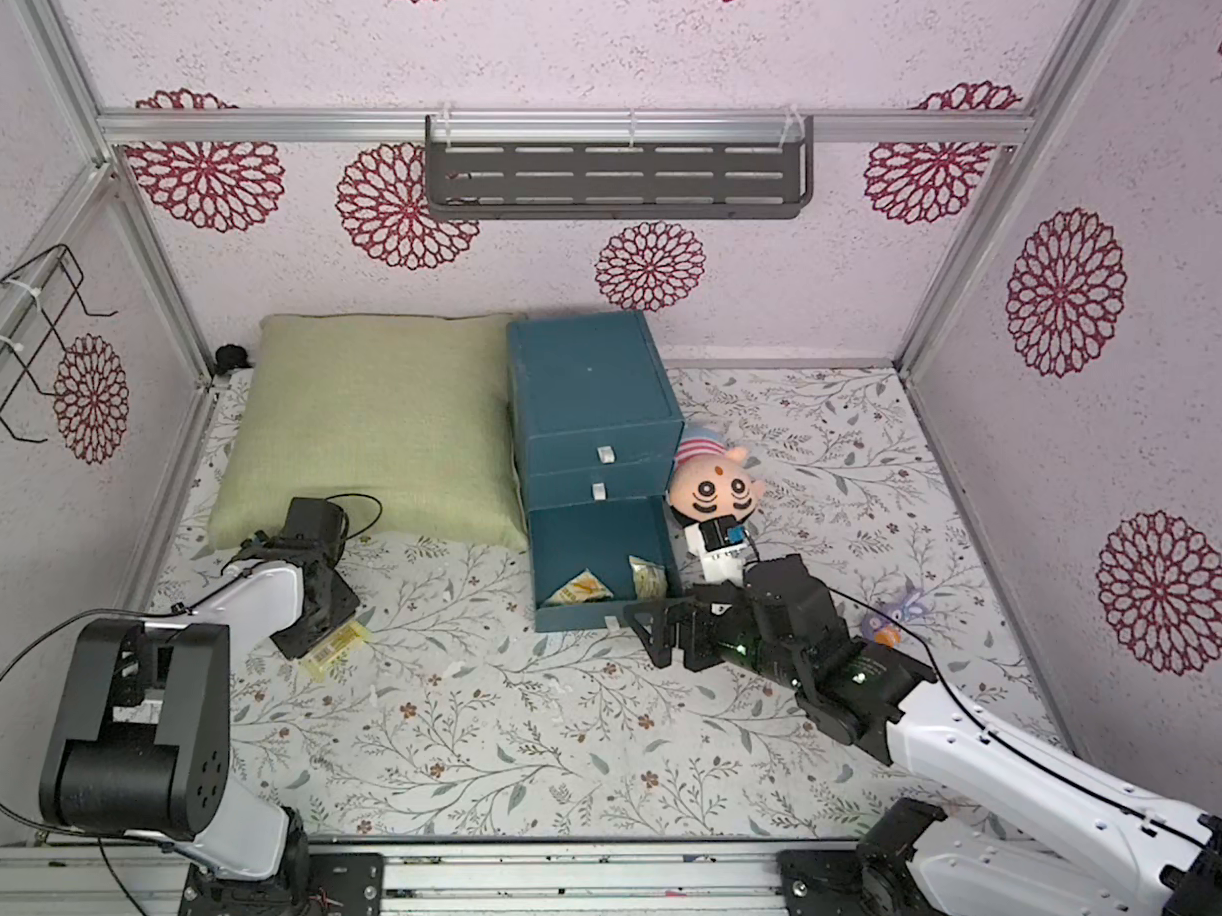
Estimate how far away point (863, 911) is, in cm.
73.8
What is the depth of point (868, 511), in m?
1.06
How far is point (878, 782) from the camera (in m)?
0.83
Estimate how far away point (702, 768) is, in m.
0.84
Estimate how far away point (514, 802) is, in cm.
81.6
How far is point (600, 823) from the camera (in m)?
0.80
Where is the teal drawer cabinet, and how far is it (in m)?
(596, 405), 0.894 m
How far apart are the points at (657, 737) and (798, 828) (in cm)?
17.0
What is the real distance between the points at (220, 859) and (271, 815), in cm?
8.1
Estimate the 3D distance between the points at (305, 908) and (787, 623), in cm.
51.4
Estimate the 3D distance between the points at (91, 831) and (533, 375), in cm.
62.4
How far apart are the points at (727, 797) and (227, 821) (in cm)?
52.8
